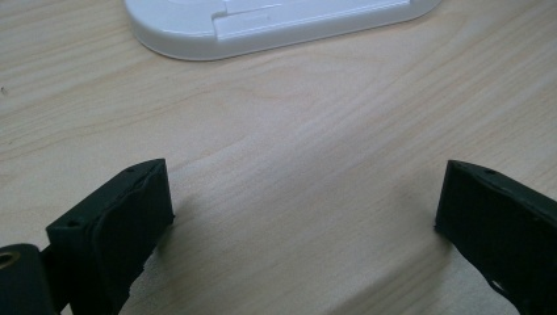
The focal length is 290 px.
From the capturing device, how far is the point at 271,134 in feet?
0.38

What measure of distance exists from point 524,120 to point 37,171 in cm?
19.5

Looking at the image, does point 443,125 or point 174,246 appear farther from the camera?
point 443,125

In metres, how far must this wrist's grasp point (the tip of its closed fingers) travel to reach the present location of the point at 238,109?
0.04

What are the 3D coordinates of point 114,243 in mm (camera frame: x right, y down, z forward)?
(-36, 19, 63)

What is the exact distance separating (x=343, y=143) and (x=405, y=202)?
3.1cm

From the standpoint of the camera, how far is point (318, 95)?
123 mm

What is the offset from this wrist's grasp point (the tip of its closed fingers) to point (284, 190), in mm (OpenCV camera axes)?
(-7, 5, -10)

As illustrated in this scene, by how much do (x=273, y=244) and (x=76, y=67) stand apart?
121mm

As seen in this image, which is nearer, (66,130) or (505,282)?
(505,282)

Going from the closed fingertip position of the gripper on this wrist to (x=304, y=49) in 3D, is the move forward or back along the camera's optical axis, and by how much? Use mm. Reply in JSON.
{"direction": "forward", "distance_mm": 21}

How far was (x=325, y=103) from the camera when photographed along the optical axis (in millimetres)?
121

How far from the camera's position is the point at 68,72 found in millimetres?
129

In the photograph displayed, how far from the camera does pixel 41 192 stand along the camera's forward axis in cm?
10.4

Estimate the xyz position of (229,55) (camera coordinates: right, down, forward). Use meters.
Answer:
(-0.023, -0.047, 0.131)

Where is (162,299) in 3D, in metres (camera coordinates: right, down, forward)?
(-0.036, 0.044, 0.088)

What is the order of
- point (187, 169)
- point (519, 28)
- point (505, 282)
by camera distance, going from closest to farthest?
1. point (505, 282)
2. point (187, 169)
3. point (519, 28)

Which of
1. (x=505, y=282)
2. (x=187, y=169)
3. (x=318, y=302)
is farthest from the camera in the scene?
(x=187, y=169)

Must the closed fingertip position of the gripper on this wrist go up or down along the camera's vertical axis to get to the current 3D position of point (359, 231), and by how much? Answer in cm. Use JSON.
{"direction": "down", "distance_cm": 1.8}

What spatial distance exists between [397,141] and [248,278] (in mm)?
76

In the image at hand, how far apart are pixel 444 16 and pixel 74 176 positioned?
0.607 ft

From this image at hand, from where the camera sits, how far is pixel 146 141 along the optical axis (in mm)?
113

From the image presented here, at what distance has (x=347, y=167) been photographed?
0.354ft

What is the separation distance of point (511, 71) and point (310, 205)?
0.11 meters

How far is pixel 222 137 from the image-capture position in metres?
0.11

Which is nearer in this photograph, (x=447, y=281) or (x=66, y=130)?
(x=447, y=281)

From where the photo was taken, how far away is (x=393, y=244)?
0.10 metres
